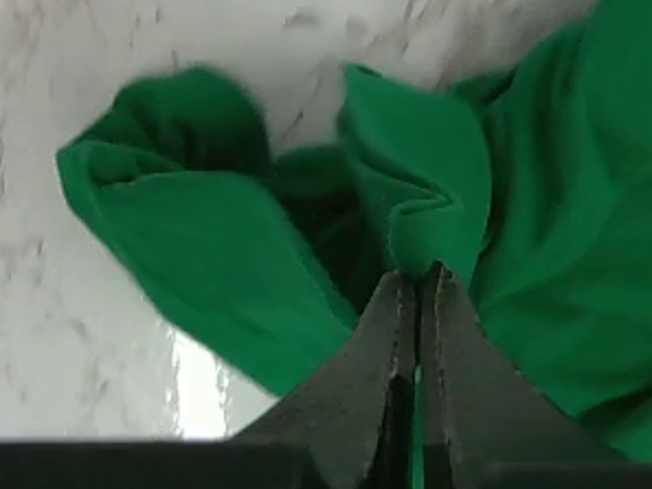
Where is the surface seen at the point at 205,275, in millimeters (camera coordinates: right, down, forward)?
(-37, 9, 278)

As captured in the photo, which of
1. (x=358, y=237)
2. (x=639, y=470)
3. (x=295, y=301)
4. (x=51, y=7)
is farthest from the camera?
(x=51, y=7)

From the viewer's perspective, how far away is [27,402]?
337 millimetres

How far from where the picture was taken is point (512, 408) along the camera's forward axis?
3.43 inches

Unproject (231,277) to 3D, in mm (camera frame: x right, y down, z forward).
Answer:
(-29, 10, 275)

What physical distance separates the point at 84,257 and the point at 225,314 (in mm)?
77

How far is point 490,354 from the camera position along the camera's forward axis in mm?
103

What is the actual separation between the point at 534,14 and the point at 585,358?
0.13 m

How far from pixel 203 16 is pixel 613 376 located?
0.673ft

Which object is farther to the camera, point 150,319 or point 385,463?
point 150,319

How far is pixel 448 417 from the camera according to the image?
8.5 centimetres

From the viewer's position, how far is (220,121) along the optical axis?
31.2 cm

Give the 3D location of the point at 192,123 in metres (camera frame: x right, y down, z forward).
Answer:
(-0.047, -0.043, 0.309)

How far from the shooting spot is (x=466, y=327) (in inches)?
4.45

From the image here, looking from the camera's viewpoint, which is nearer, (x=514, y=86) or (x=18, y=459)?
(x=18, y=459)

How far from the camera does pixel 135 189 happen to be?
0.28m

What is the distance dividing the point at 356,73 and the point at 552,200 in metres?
0.08

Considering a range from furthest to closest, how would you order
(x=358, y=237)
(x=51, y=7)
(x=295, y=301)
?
1. (x=51, y=7)
2. (x=358, y=237)
3. (x=295, y=301)

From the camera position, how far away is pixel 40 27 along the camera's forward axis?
32.6cm

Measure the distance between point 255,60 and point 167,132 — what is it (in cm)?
4.6

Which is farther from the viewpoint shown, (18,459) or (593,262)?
(593,262)

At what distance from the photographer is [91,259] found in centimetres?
33.3

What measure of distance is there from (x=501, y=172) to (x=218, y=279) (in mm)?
102
